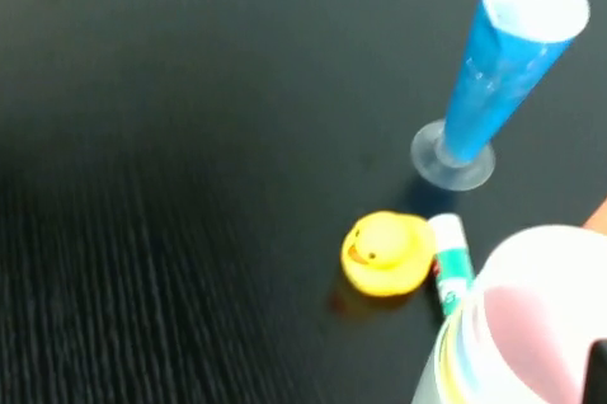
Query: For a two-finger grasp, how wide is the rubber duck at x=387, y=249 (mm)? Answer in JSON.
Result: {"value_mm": 49}
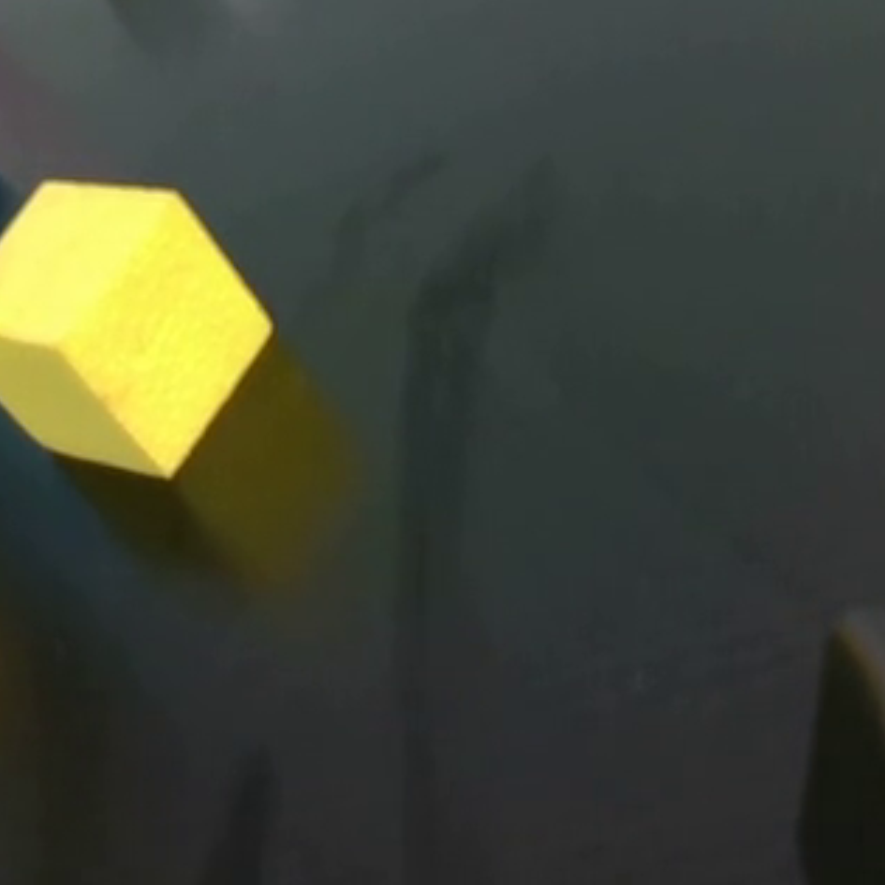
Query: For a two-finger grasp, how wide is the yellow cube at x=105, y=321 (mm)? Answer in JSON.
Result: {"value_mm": 45}
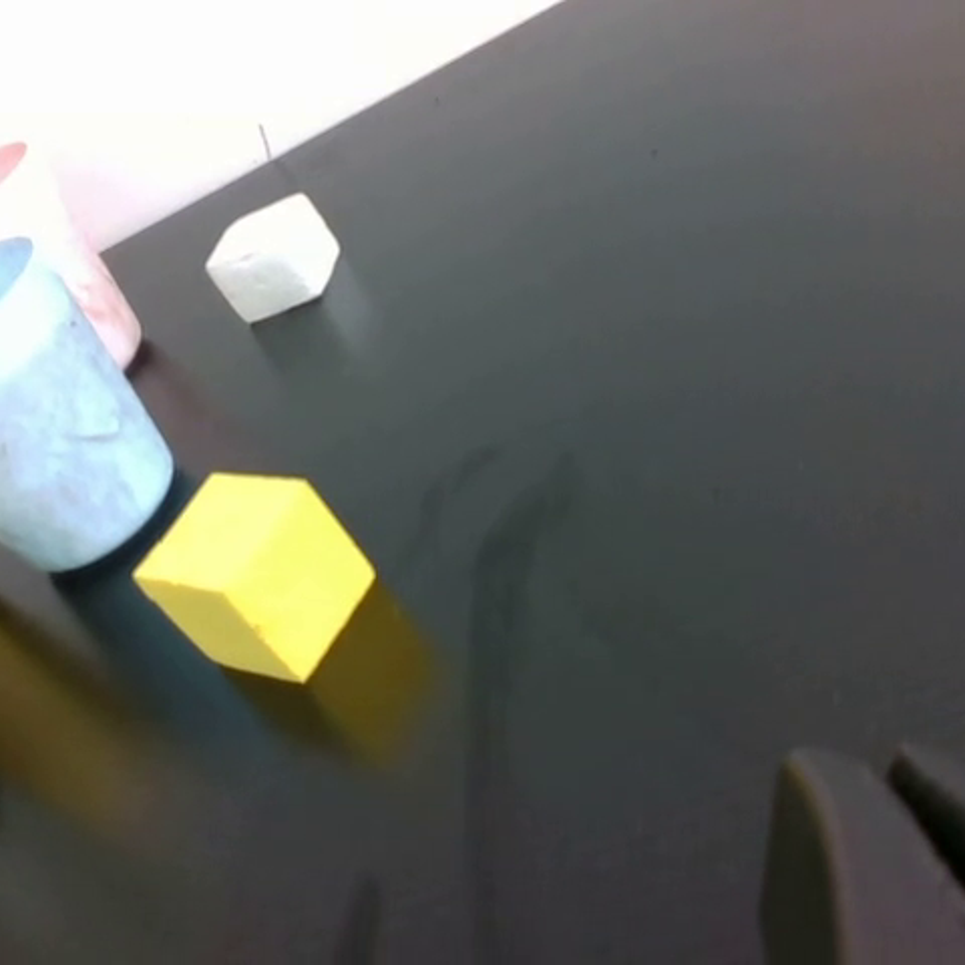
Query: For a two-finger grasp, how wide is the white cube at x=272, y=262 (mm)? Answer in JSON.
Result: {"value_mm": 41}
